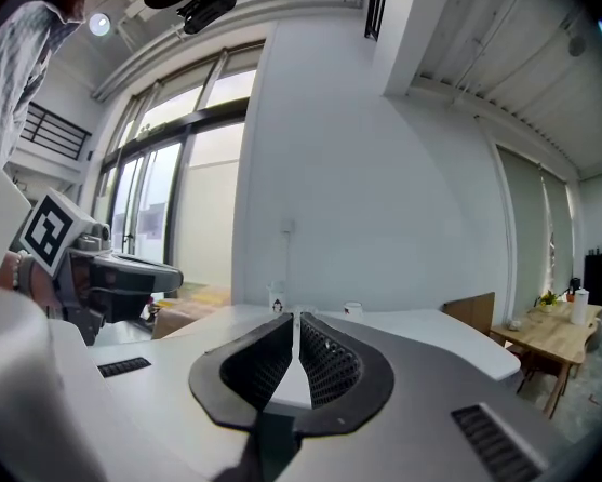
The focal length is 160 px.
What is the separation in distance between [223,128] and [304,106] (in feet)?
3.57

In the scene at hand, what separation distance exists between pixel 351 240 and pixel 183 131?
2.39 metres

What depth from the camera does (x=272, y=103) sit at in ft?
3.65

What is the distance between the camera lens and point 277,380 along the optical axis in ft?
0.26

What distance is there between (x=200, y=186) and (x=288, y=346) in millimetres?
1903

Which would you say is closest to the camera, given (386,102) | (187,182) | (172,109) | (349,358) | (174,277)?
(349,358)

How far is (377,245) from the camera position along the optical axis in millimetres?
966

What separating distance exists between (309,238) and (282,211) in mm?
250

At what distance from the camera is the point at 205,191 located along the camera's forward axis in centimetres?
150.7

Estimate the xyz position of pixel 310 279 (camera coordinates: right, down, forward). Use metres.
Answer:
(0.061, 0.239, 1.001)

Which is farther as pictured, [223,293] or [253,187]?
[223,293]

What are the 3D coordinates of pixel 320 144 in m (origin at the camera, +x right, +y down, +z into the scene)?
(0.143, -0.681, 1.044)

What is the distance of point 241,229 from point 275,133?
77.2 centimetres

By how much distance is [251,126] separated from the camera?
3.647 ft

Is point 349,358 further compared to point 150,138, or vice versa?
point 150,138

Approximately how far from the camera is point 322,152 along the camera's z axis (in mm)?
1039

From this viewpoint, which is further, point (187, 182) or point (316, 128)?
point (187, 182)

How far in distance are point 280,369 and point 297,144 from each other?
1246 millimetres

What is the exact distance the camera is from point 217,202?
4.831 ft

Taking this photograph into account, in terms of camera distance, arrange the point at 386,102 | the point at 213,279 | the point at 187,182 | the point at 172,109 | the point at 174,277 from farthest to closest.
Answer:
the point at 172,109, the point at 187,182, the point at 213,279, the point at 386,102, the point at 174,277

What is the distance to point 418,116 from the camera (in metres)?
0.97

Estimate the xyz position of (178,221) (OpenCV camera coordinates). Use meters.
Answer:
(-1.352, -0.215, 1.531)

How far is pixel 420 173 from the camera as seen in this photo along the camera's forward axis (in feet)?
3.13
